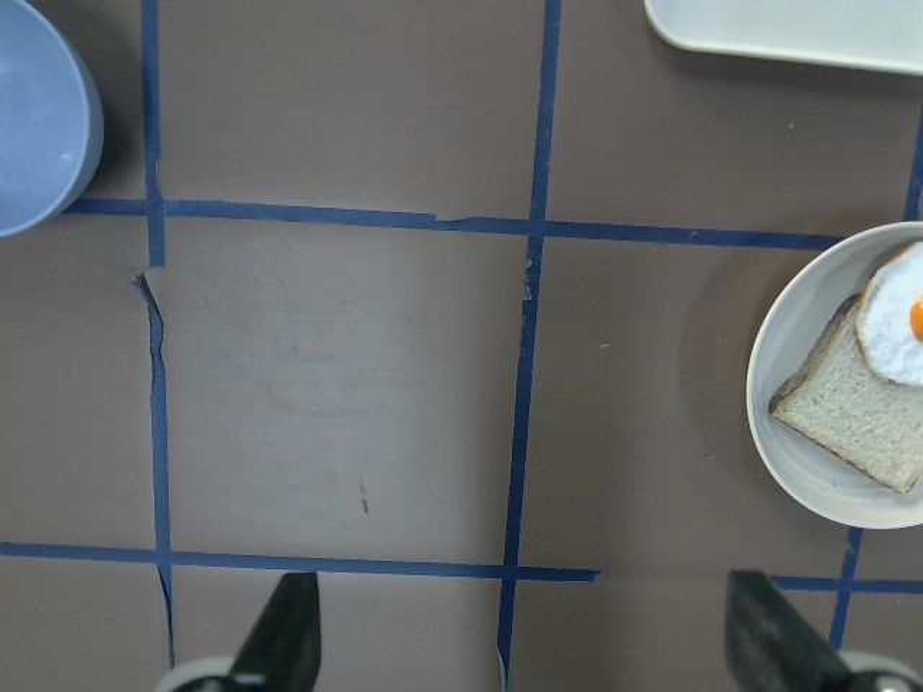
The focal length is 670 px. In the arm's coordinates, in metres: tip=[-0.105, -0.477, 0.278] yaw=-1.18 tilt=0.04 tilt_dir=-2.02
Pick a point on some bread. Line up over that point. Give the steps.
Bread: at (863, 417)
Going straight down, the gripper lands at: (476, 375)
Gap right in the picture ≈ 0.250 m
Gap up in the picture ≈ -0.031 m
Picture right, in the arm's axes = (cos(yaw), sin(yaw)) = (cos(-1.18), sin(-1.18)) = (0.381, -0.925)
Picture up, in the arm's axes = (-sin(yaw), cos(yaw)) = (0.925, 0.381)
Move = gap right · picture right + gap up · picture up = 0.250 · (0.381, -0.925) + (-0.031) · (0.925, 0.381) = (0.067, -0.243) m
New position = tip + move = (-0.105, -0.477) + (0.067, -0.243) = (-0.038, -0.720) m
Distance to move = √(0.067² + (-0.243)²) = 0.252 m
Lined up before moving (within 0.02 m)? 0.252 ≥ 0.02, so no
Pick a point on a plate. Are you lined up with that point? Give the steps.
Plate: at (815, 476)
Going straight down, the gripper lands at: (476, 375)
Gap right in the picture ≈ 0.228 m
Gap up in the picture ≈ -0.074 m
Picture right, in the arm's axes = (cos(yaw), sin(yaw)) = (cos(-1.18), sin(-1.18)) = (0.381, -0.925)
Picture up, in the arm's axes = (-sin(yaw), cos(yaw)) = (0.925, 0.381)
Move = gap right · picture right + gap up · picture up = 0.228 · (0.381, -0.925) + (-0.074) · (0.925, 0.381) = (0.018, -0.239) m
New position = tip + move = (-0.105, -0.477) + (0.018, -0.239) = (-0.087, -0.716) m
Distance to move = √(0.018² + (-0.239)²) = 0.240 m
Lined up (within 0.02 m)? 0.240 ≥ 0.02, so no
